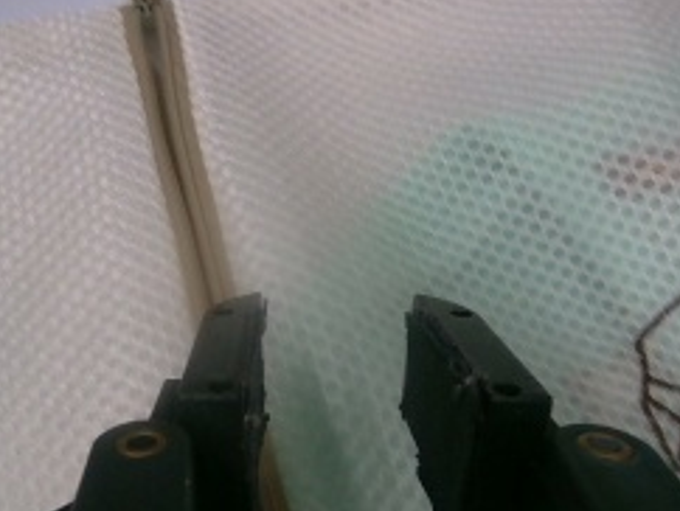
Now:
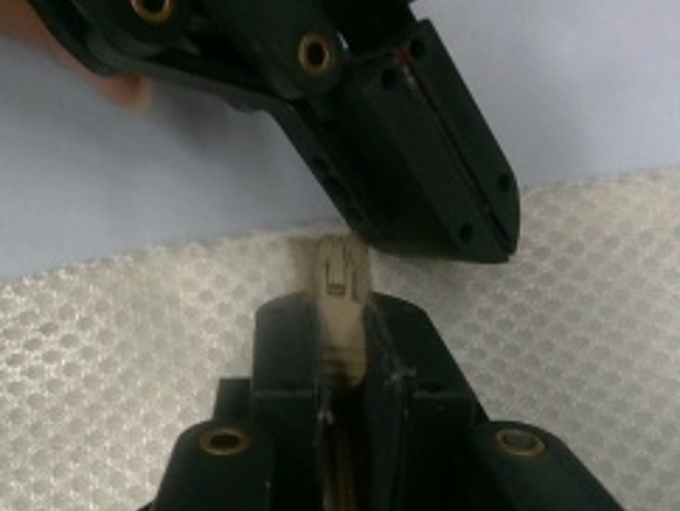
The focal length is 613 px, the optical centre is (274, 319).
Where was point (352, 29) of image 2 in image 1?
out of view
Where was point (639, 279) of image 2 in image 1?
[358, 28]
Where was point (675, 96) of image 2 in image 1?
out of view
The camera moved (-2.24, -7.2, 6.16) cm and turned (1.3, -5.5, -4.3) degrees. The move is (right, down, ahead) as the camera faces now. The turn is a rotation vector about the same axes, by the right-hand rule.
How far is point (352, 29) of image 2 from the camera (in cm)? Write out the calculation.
Match in image 1: out of view, so can't triangulate
Depth by eye ≈ 9.7 cm
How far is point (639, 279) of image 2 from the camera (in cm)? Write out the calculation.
Match in image 1: (358, 28)
Lens distortion: small
Corrected for the turn = (358, 28) rotated by (-1.3, 5.5, 4.3) degrees = (439, 49)
Disparity in y = 49 - 279 = -230 px
Pixels from centre = 49 - 319 = -270 px
Depth = (focal length · move down - pixels from centre · move ahead) / disparity = (613 · (-7.2) - (-270) · 6.16) / (-230) = (-4413.6 - (-1663.2)) / (-230) = -2750.4 / (-230) = 12.0 cm
